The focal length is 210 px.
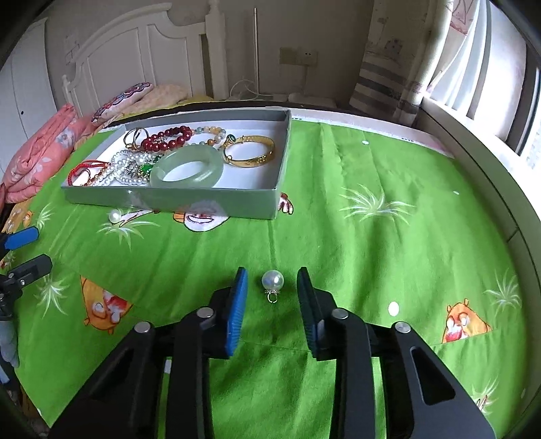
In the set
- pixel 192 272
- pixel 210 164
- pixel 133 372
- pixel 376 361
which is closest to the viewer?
pixel 133 372

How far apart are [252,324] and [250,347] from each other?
0.048 feet

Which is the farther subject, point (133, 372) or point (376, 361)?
point (376, 361)

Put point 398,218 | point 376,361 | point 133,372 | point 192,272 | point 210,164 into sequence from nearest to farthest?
point 133,372 → point 376,361 → point 192,272 → point 398,218 → point 210,164

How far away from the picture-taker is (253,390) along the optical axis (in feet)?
0.279

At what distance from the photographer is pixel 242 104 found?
1.163 feet

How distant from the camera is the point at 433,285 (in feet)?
0.389

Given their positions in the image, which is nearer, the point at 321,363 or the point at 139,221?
the point at 321,363

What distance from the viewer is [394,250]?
0.456ft

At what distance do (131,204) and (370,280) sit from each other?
8.48 inches

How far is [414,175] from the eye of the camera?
0.688 ft

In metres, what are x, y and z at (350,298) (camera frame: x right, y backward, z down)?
(0.050, -0.120, 0.048)

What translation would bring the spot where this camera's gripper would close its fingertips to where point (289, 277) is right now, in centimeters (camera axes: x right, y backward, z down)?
(1.0, -0.3, -0.1)

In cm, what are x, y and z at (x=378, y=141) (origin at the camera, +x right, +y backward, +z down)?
(15.6, -26.2, -12.0)

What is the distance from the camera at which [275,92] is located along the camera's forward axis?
869mm

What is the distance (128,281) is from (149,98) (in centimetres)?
99.5

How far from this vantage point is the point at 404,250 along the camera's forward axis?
0.457ft

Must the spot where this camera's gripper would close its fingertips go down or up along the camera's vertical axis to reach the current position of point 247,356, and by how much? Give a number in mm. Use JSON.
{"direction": "down", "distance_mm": 38}

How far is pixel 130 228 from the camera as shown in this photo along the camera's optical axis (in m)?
0.159

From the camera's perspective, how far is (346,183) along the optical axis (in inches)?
7.66

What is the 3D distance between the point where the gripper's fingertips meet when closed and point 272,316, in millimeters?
24

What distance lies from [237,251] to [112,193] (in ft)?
0.463

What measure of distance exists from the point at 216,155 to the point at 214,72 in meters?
0.924

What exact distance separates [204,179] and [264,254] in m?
0.085

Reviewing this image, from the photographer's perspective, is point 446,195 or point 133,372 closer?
point 133,372

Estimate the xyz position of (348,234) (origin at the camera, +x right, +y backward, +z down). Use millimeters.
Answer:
(59, -154, 8)

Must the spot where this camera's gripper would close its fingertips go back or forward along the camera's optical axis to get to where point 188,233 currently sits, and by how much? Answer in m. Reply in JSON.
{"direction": "forward", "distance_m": 0.027}
